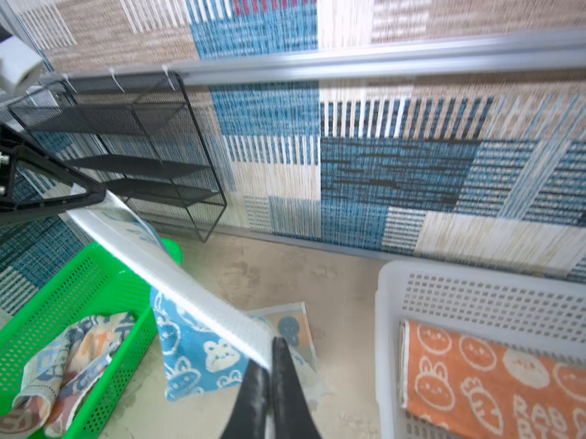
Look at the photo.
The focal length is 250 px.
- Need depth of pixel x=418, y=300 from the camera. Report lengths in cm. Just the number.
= 45.5
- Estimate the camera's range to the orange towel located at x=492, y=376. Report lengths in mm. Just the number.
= 393
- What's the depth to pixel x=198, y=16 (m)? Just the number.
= 0.387
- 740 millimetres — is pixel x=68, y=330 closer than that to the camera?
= yes
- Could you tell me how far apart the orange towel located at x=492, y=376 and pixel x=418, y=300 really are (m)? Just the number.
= 0.126
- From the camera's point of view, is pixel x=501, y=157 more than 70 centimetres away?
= no
